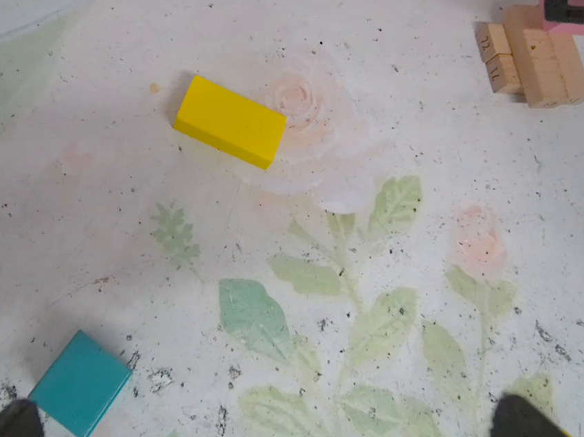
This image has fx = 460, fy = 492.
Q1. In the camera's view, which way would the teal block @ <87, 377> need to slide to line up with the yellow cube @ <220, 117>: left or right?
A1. right

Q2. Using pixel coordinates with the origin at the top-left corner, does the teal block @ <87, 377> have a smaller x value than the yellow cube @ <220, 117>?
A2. yes

